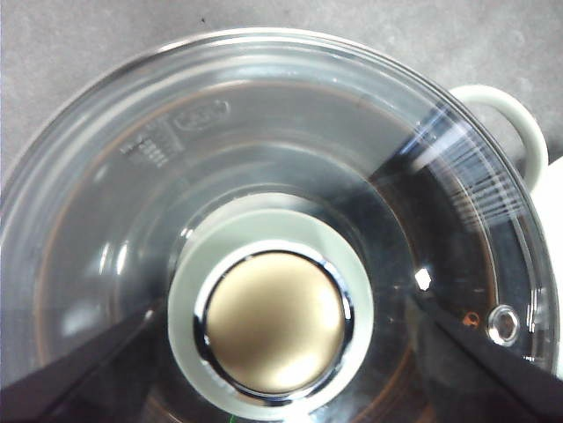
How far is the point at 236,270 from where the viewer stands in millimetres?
114

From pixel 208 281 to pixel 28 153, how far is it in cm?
10.5

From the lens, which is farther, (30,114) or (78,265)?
(30,114)

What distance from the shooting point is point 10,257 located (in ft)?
0.539

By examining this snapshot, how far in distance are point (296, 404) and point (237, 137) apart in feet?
0.480

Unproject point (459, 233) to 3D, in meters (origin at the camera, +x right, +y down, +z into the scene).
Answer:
(0.083, 0.011, 0.199)

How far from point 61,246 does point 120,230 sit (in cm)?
3.7

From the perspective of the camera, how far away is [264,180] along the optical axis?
0.860ft

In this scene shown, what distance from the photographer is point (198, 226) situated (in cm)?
26.1

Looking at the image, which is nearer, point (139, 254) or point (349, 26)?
point (139, 254)

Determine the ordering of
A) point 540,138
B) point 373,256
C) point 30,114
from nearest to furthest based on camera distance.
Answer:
point 540,138, point 373,256, point 30,114

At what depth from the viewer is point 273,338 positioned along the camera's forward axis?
4.39 inches

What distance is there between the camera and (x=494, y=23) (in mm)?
348

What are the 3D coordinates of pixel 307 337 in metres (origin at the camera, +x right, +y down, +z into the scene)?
(0.004, 0.036, 0.112)

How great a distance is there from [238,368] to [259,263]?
0.029 meters

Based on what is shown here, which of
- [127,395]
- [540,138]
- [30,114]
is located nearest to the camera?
[127,395]

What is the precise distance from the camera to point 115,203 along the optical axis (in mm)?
204

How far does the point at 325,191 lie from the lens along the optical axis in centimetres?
26.3

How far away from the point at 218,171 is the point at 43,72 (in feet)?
0.612

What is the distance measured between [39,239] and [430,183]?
0.184 m

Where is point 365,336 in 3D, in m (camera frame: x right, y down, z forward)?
(0.025, 0.043, 0.136)

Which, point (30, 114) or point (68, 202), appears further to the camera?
point (30, 114)

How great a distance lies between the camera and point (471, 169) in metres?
0.190
